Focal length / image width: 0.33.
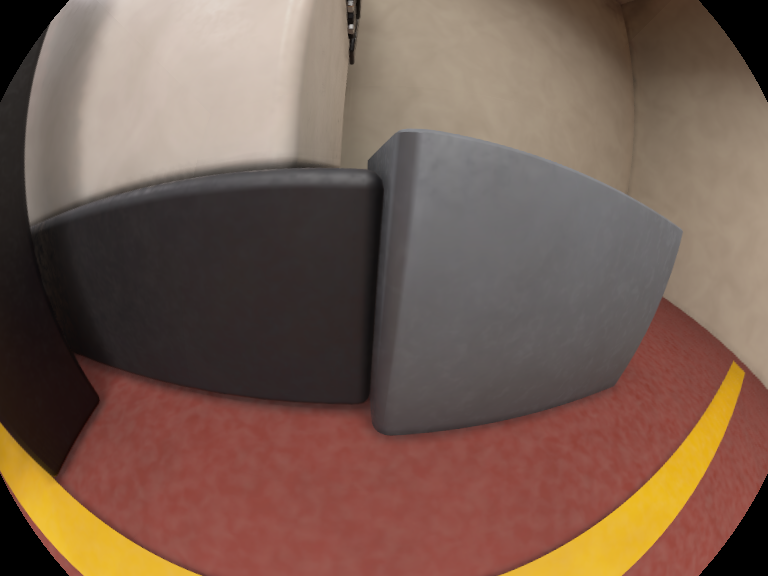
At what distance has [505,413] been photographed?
2.155 feet

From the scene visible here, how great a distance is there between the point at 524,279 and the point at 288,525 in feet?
2.40

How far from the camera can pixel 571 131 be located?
1.97m

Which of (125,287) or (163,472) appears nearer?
(163,472)

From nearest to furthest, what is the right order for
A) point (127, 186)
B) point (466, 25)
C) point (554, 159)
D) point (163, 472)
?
point (163, 472) < point (127, 186) < point (466, 25) < point (554, 159)

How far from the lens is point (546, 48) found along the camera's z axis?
1.51 meters

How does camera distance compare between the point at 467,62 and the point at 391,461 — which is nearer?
the point at 391,461

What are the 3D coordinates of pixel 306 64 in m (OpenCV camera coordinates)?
(-0.186, -0.537, 0.433)

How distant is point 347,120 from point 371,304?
198.5 cm

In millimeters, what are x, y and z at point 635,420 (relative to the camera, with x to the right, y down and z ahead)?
(1001, 527, 568)

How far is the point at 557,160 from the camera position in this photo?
6.983 feet

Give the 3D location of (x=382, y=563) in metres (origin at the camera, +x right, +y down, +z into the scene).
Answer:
(-0.003, 0.570, 0.311)

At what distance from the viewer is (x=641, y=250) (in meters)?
0.45

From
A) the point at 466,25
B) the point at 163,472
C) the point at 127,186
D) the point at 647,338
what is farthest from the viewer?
the point at 466,25

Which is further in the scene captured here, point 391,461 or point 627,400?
point 627,400

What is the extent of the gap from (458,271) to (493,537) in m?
0.62

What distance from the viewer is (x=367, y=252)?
50.6 centimetres

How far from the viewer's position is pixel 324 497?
451 mm

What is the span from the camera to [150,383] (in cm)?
61.9

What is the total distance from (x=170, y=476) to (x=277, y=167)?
2.759 ft

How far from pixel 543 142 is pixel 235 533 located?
11.038 feet

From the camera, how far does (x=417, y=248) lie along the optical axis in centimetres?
40.3

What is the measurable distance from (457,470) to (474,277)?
506 millimetres
